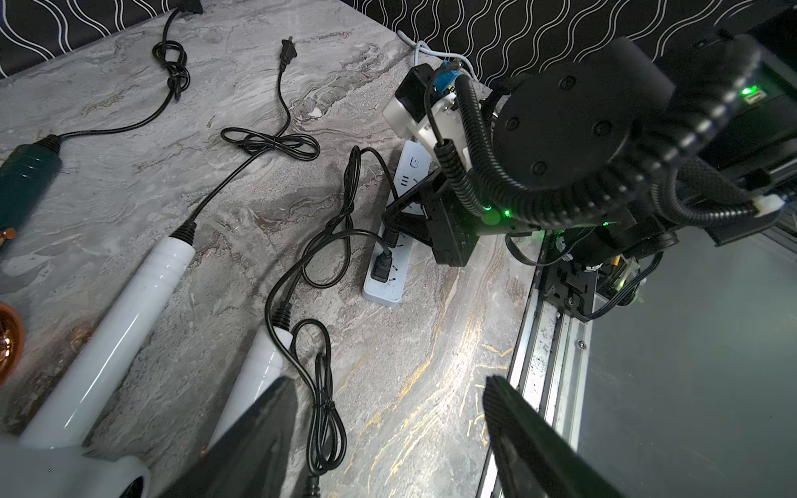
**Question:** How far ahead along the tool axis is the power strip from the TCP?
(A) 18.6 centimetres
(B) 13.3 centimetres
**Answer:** (A)

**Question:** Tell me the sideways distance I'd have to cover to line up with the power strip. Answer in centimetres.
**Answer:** 1.0 centimetres left

